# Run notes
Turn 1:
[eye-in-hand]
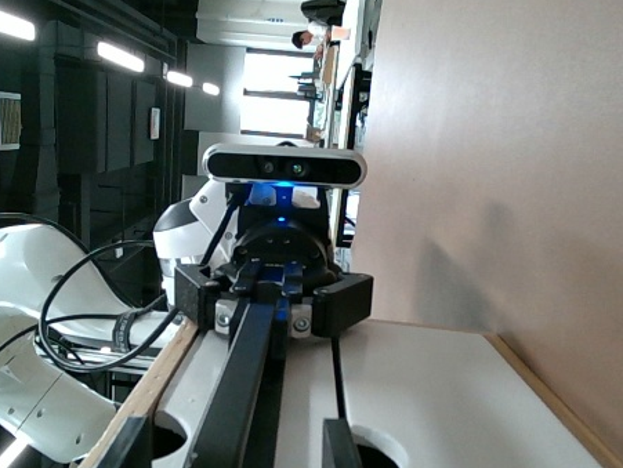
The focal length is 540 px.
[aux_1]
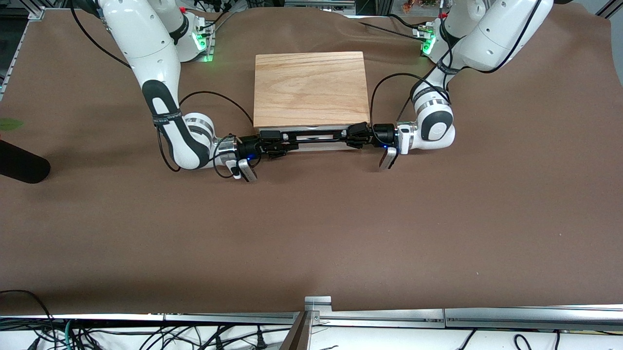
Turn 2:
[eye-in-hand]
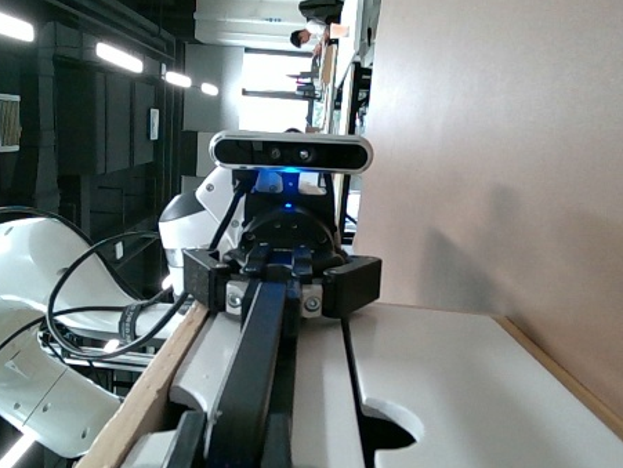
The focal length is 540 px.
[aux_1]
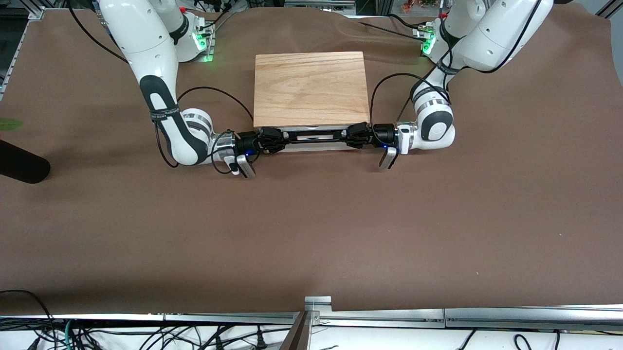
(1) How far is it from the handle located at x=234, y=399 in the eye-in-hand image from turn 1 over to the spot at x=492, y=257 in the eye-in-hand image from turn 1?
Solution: 283 millimetres
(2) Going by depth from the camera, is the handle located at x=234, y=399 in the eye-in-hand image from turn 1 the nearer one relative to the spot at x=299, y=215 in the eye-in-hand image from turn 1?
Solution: Yes
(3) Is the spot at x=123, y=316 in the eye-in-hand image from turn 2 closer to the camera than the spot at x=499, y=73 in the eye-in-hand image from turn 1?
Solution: No
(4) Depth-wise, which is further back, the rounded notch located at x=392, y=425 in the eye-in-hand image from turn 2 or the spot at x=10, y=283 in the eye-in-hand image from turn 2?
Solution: The spot at x=10, y=283 in the eye-in-hand image from turn 2
